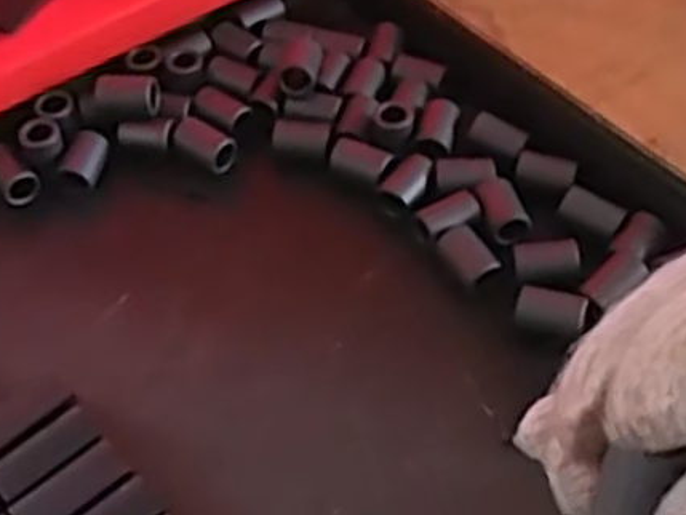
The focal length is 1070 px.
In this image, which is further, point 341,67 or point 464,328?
point 341,67

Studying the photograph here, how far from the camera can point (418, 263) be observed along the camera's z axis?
35.1 centimetres

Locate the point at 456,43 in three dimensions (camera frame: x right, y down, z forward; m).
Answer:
(0.042, -0.079, 0.396)

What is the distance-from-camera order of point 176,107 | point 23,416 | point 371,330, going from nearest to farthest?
point 23,416 → point 371,330 → point 176,107

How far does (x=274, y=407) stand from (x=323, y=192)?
3.30 inches

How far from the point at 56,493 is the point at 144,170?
0.432 feet

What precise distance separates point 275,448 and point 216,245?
0.272 feet

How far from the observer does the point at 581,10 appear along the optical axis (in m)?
0.435

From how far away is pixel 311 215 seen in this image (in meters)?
0.368

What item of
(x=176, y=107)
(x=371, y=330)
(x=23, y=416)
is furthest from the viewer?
(x=176, y=107)

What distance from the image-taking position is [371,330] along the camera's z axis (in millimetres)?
340

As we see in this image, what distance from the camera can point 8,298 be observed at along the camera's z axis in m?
0.347

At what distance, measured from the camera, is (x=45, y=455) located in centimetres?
30.0

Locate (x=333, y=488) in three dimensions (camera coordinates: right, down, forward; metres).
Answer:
(-0.003, 0.066, 0.306)

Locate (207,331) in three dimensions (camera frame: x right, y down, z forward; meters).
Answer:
(-0.043, 0.024, 0.340)

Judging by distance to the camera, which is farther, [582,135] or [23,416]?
[582,135]

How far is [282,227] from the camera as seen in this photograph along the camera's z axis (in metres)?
0.367

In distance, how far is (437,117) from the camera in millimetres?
378

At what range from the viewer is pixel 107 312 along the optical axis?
13.57 inches

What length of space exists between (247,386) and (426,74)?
0.140 meters

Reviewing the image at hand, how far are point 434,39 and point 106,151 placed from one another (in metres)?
0.128

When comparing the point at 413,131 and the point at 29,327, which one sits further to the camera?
the point at 413,131

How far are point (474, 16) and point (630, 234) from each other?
0.132 meters
